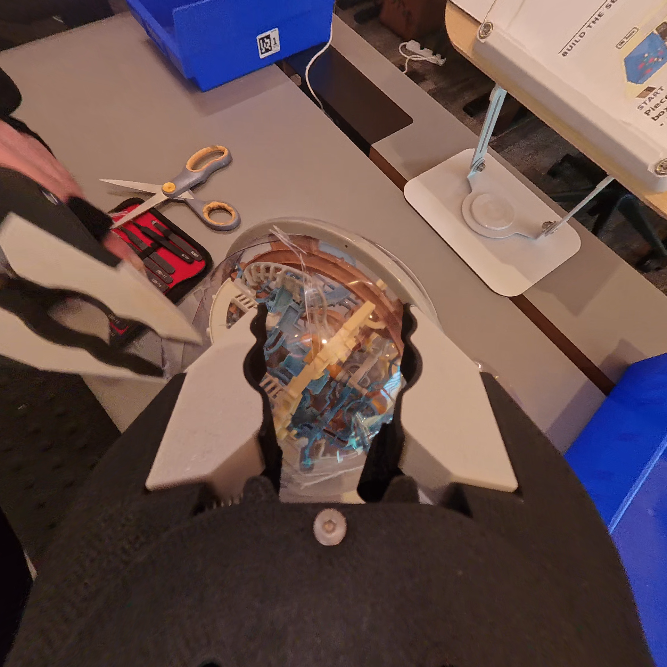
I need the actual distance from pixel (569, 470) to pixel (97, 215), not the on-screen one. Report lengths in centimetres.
23.2 cm.
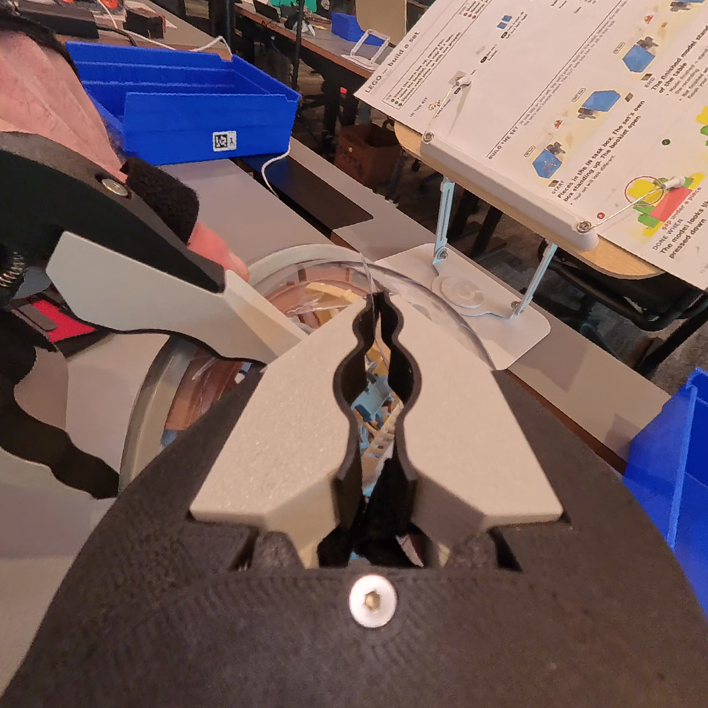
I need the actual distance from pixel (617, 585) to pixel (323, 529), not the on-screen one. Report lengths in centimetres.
4.8 cm.
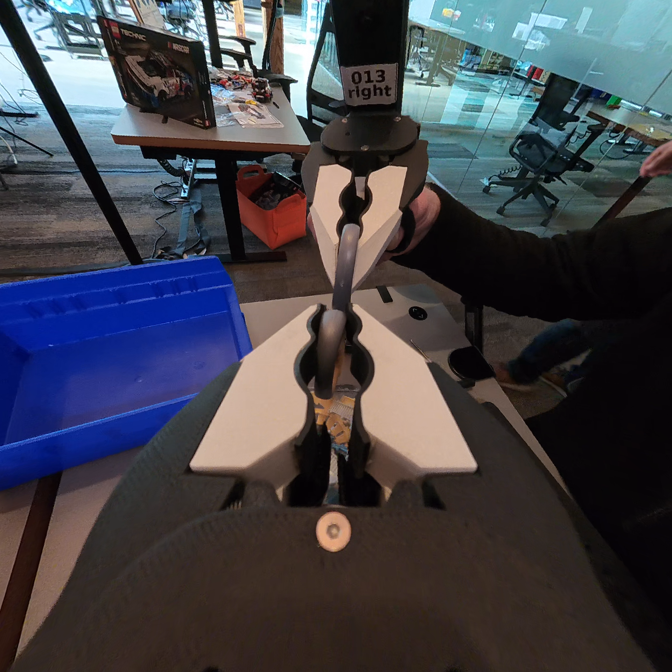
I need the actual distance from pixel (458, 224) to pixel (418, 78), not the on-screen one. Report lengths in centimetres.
456.2 cm.
